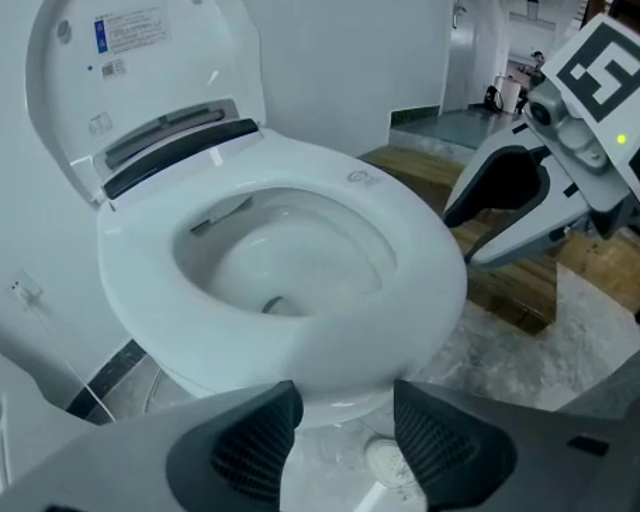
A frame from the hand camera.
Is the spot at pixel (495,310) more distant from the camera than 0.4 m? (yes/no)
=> yes
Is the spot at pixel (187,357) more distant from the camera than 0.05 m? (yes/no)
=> yes
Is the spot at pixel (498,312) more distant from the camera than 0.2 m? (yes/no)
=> yes
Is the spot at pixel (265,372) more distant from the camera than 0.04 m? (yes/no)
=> yes
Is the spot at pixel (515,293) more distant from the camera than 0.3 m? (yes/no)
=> yes
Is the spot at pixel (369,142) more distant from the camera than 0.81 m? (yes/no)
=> yes
